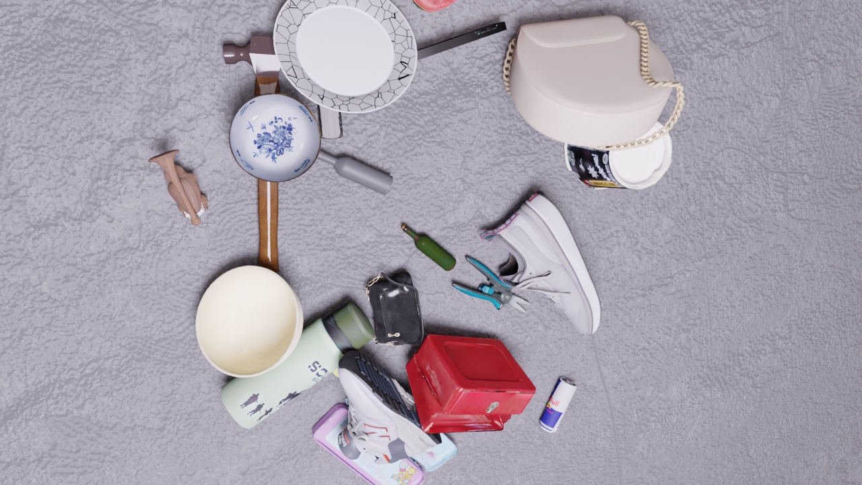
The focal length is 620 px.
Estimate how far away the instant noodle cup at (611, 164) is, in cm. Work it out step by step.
Endpoints: (565, 163), (672, 151)
Physical span ≈ 16.4 cm
Span in pixels = √((672 − 565)² + (163 − 151)²) = 108 px
Distance from the camera = focal length × physical span / span in pixels = 620 × 16.4 / 108 = 94.1 cm
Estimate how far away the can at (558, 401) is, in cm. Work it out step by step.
Endpoints: (569, 379), (545, 430)
Physical span ≈ 9.9 cm
Span in pixels = √((569 − 545)² + (430 − 379)²) = 56 px
Distance from the camera = focal length × physical span / span in pixels = 620 × 9.9 / 56 = 109.6 cm
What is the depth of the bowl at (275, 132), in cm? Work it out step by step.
Endpoints: (229, 138), (321, 138)
Physical span ≈ 12.0 cm
Span in pixels = 321 − 229 = 92 px
Distance from the camera = focal length × physical span / span in pixels = 620 × 12.0 / 92 = 80.9 cm
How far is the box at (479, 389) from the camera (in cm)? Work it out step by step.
Endpoints: (410, 386), (535, 386)
Physical span ≈ 19.0 cm
Span in pixels = 535 − 410 = 125 px
Distance from the camera = focal length × physical span / span in pixels = 620 × 19.0 / 125 = 94.2 cm
